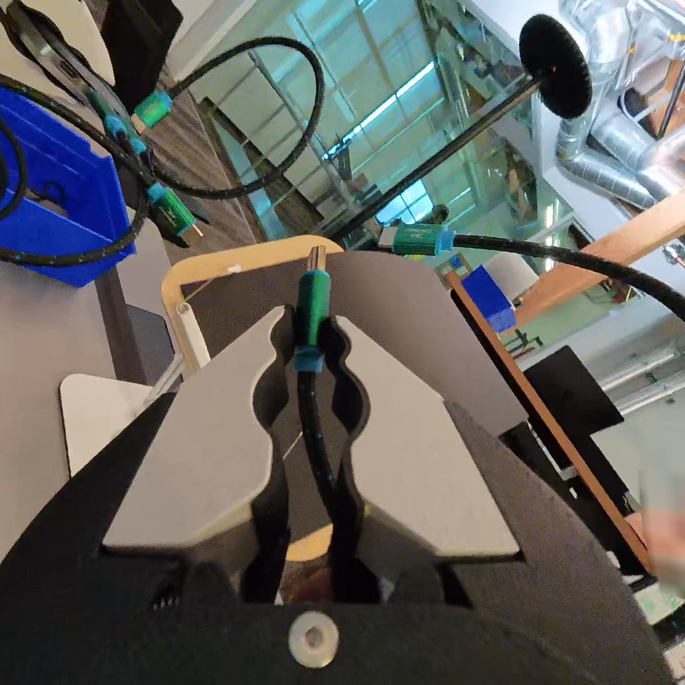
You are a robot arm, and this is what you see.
### How far into the scene is pixel (566, 63), counting from the camera?
A) 0.7 feet B) 5.2 feet C) 2.7 feet D) 1.4 feet
B

### Between pixel (327, 390) and pixel (434, 434), which is at greater depth?
A) pixel (327, 390) B) pixel (434, 434)
A

### Could you estimate how far pixel (146, 480) is from the camera?
0.2 feet

### How far is pixel (505, 52) located from pixel (566, 63)?
A) 9.6 feet B) 16.9 feet
A

